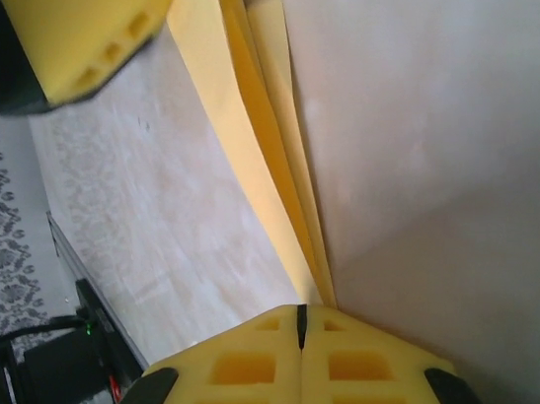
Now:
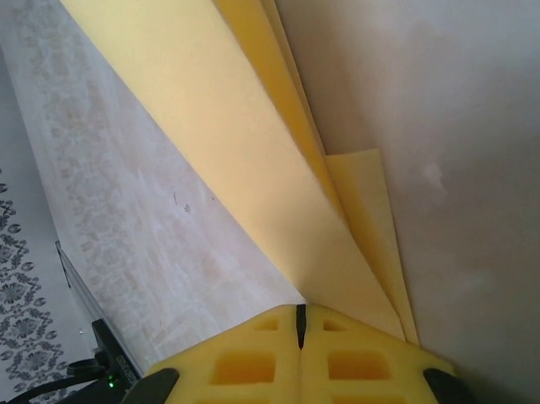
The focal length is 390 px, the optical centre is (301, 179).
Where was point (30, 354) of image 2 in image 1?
[17, 319]
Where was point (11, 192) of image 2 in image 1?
[6, 161]
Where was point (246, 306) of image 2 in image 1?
[189, 202]
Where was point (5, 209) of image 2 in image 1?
[0, 177]
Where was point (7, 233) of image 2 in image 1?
[0, 200]
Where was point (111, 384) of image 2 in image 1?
[88, 332]
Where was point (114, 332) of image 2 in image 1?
[95, 289]
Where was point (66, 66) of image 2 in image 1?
hidden
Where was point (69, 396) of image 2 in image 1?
[50, 341]
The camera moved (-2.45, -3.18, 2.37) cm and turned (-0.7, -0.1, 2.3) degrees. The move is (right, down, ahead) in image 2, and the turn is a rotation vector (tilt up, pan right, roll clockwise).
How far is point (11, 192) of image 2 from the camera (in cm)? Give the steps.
Match in image 1: (6, 161)
Lens distortion: small
Without the rotation = (6, 161) rotated by (0.7, 0.1, -2.3) degrees = (6, 168)
Parallax in y = 168 − 192 = -24 px
Pixels from centre = 168 − 179 = -11 px
Depth = (focal length × move down − pixels from centre × move ahead) / parallax = (390 × (-3.18) − (-11) × 2.37) / (-24) = (-1240.2 − (-26.07)) / (-24) = -1214.13 / (-24) = 50.6 cm
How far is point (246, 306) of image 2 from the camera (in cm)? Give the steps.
Match in image 1: (189, 202)
Lens distortion: small
Without the rotation = (189, 202) rotated by (0.7, 0.1, -2.3) degrees = (191, 202)
Parallax in y = 202 − 306 = -104 px
Pixels from centre = 202 − 179 = 23 px
Depth = (focal length × move down − pixels from centre × move ahead) / parallax = (390 × (-3.18) − 23 × 2.37) / (-104) = (-1240.2 − 54.51) / (-104) = -1294.71 / (-104) = 12.4 cm
